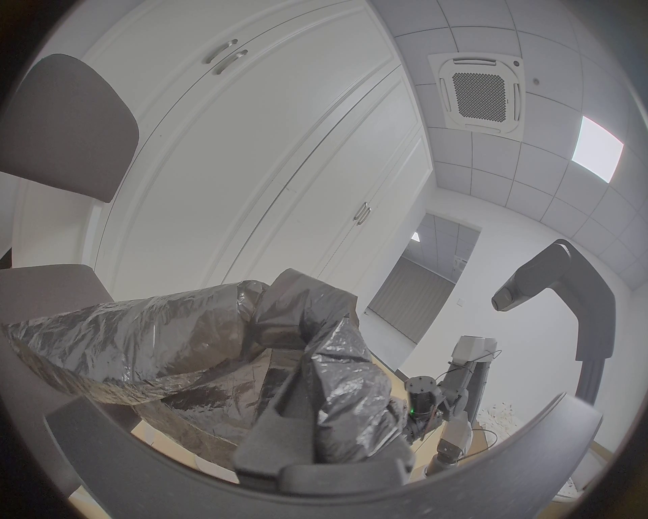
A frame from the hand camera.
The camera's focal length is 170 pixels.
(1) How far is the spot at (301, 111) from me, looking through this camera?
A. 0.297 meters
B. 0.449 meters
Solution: B
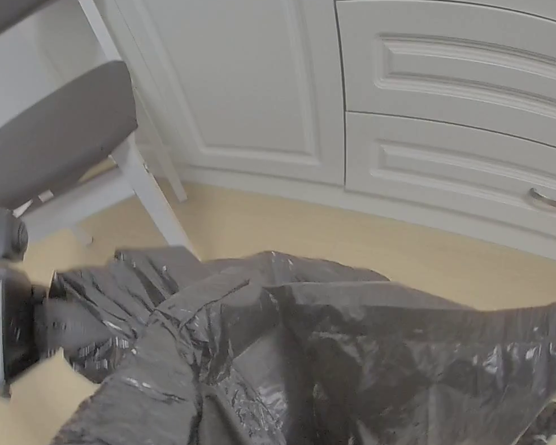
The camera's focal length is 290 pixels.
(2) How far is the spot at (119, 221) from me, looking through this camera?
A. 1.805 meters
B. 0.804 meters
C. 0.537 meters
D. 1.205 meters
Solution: B
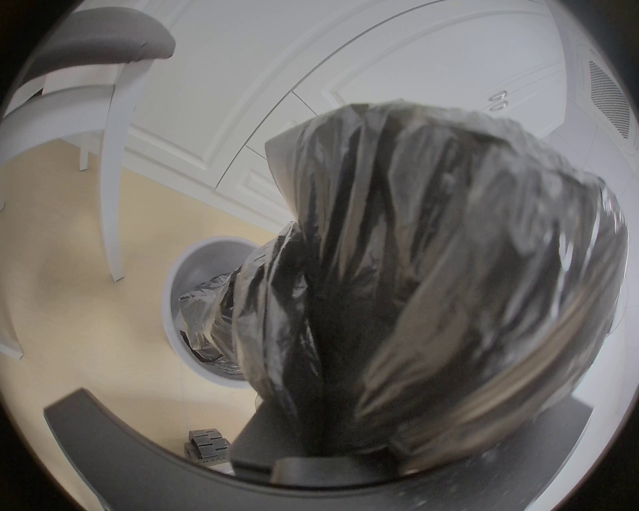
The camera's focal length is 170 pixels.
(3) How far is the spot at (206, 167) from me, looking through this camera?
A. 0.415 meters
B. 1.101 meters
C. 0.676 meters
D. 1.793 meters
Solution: A
